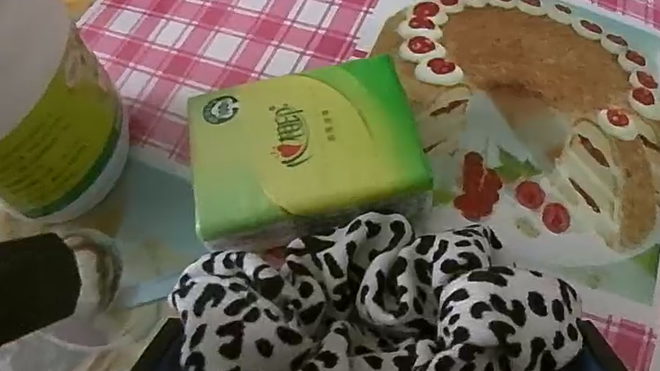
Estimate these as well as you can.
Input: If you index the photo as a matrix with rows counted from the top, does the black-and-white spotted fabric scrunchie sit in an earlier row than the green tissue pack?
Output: no
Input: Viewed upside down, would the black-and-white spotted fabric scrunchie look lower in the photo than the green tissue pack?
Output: no
